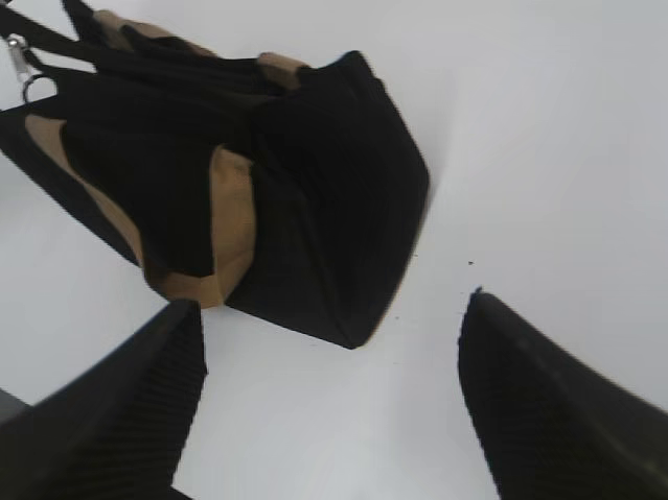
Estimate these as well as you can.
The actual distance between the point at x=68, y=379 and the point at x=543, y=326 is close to 40.2 centimetres.
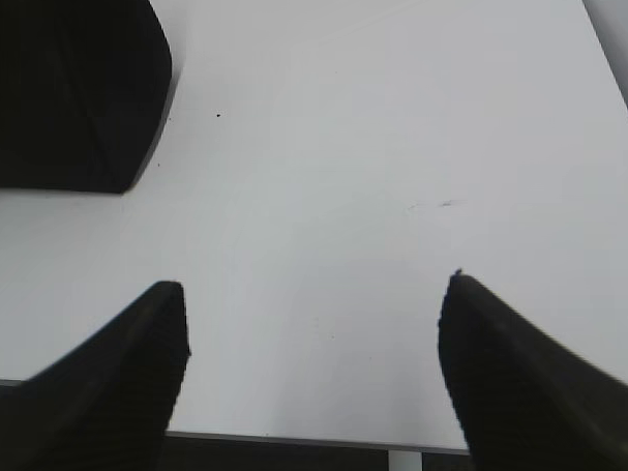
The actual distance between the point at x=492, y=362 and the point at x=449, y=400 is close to 24.3 centimetres.
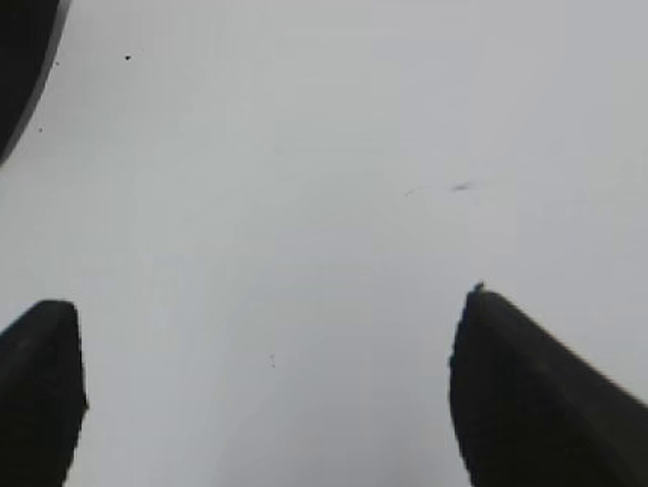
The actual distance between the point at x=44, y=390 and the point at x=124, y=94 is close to 35.7 centimetres.
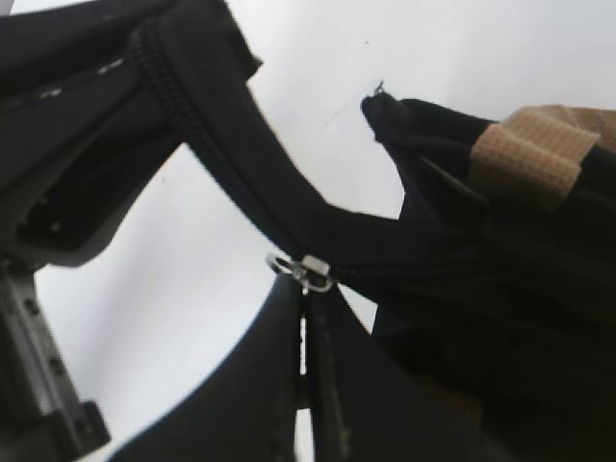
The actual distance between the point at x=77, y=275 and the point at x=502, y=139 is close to 41.7 centimetres.
